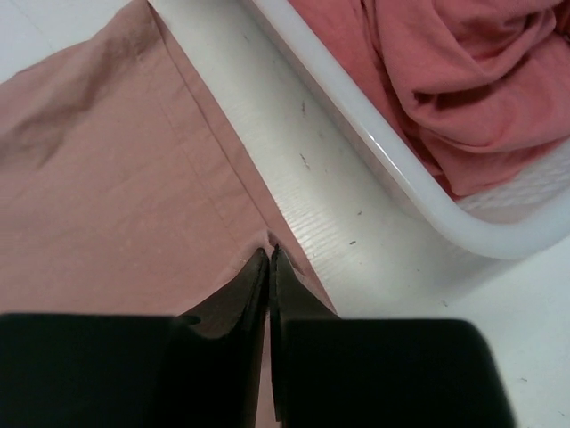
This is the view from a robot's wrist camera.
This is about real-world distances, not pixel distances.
the spot at pixel x=549, y=256–the spot at pixel x=545, y=407 distance - 98 mm
depth of the spot at pixel x=549, y=256 - 241 mm
more distant: the spot at pixel x=103, y=81 or the spot at pixel x=342, y=58 - the spot at pixel x=103, y=81
nearest pick (the spot at pixel x=376, y=335, the spot at pixel x=545, y=407) - the spot at pixel x=376, y=335
the spot at pixel x=492, y=319 z distance from camera - 232 mm
the spot at pixel x=379, y=86 camera range - 171 mm
point-to-point distance the spot at pixel x=492, y=319–the spot at pixel x=376, y=335 - 245 mm
line length the spot at pixel x=342, y=58 to the spot at pixel x=103, y=81 - 199 mm
